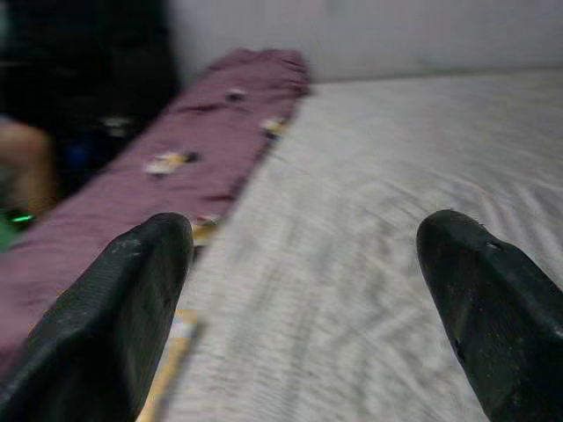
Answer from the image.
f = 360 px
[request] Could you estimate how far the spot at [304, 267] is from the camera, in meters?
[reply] 0.560 meters.
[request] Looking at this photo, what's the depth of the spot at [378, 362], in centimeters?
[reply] 41.4 centimeters.
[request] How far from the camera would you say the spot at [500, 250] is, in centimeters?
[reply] 7.4 centimeters.
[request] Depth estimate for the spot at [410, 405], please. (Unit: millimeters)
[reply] 370 millimeters.
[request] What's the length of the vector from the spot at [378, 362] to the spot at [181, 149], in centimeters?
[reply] 74.3 centimeters.
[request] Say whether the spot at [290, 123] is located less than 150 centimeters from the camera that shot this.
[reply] Yep.
